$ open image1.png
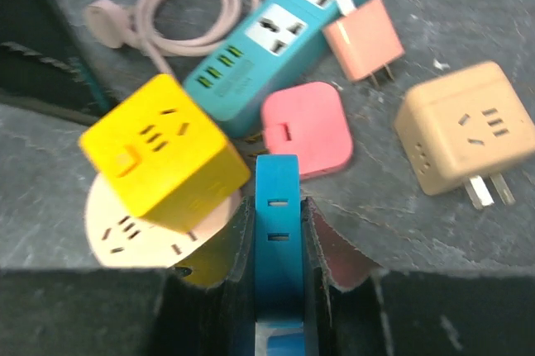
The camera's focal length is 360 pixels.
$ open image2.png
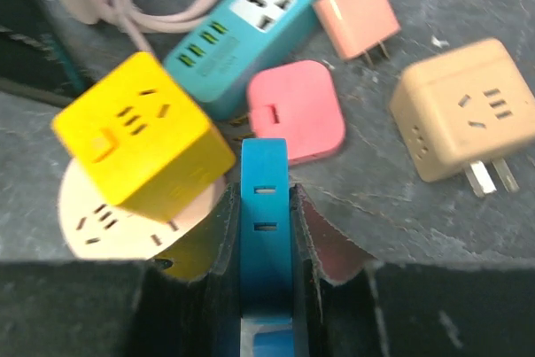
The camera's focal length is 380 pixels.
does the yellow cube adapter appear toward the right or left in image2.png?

left

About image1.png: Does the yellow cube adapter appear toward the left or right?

left

